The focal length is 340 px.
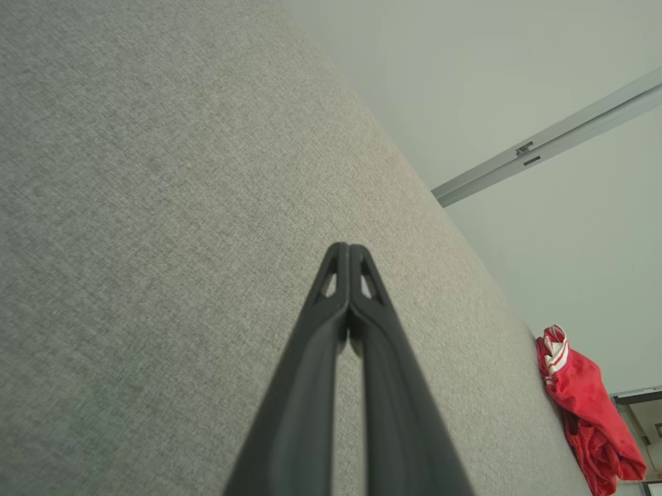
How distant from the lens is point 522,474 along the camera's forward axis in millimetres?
329

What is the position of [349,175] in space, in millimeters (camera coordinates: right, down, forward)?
(16, -65, 296)

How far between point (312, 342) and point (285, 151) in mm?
199

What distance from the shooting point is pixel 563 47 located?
1.877 ft

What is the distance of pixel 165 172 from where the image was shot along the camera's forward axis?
0.563 feet

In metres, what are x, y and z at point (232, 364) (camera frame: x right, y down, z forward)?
(-0.048, 0.057, 0.165)

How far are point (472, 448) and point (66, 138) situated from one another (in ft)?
1.137

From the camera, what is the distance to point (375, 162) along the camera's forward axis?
350mm

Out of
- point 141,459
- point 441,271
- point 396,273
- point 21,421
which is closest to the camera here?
point 21,421

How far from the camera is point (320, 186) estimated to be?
0.846 ft

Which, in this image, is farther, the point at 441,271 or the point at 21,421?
the point at 441,271

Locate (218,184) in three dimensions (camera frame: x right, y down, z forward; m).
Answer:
(-0.064, -0.037, 0.192)

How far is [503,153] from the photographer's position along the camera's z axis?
71.1 centimetres

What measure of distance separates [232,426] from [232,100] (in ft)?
0.647

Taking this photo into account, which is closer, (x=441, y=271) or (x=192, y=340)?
(x=192, y=340)

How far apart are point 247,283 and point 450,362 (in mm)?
208

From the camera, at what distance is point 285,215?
0.220 m

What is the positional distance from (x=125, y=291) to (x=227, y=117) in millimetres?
128

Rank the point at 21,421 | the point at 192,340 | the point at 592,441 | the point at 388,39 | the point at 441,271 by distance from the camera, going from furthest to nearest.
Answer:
the point at 388,39
the point at 592,441
the point at 441,271
the point at 192,340
the point at 21,421

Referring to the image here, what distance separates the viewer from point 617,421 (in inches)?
18.72

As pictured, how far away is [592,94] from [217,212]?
2.470 feet

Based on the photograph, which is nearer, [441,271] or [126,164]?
[126,164]

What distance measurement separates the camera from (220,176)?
19.5 cm
